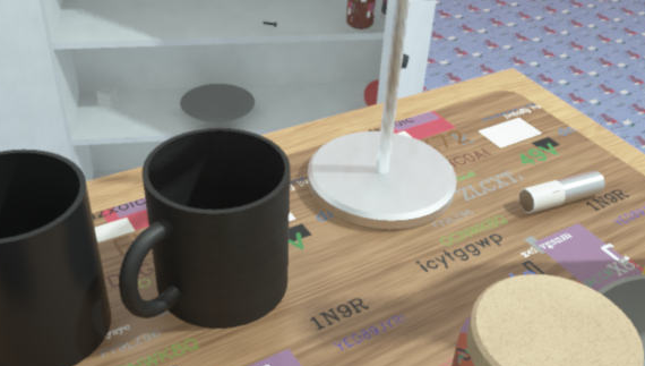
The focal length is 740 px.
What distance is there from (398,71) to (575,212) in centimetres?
17.2

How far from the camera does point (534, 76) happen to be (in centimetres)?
271.2

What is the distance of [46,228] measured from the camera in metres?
0.358

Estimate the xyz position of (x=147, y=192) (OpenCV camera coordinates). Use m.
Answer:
(-0.095, 0.005, 0.404)

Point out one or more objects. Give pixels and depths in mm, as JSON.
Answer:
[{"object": "mug", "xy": [24, 279], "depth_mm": 364}]

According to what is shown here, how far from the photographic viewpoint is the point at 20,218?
17.01 inches

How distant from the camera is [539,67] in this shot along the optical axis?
2.771 meters

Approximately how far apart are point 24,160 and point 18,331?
0.093 metres

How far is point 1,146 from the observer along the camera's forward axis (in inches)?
62.72

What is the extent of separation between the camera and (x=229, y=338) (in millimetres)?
435

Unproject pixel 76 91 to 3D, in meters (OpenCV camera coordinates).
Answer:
(-0.625, -0.232, 1.907)

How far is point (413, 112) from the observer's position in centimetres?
65.1

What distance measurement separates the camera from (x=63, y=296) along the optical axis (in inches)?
15.13
